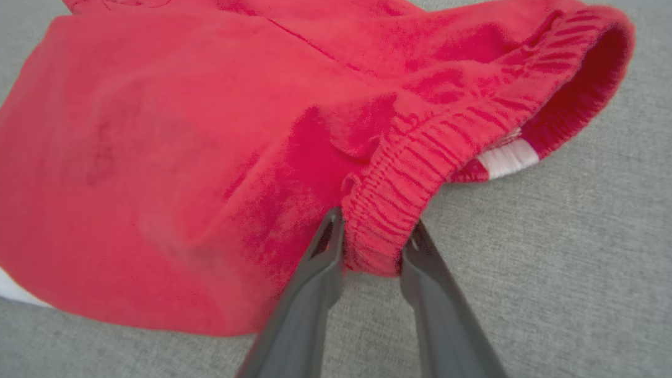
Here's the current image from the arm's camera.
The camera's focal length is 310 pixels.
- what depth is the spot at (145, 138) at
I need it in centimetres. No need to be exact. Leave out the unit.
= 14
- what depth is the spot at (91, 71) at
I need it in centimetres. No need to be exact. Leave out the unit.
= 16
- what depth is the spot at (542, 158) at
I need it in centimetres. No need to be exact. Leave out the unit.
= 13
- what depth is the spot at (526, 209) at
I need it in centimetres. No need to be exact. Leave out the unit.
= 12
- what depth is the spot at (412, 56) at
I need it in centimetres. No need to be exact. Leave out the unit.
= 14
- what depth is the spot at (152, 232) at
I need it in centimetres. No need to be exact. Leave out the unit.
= 13
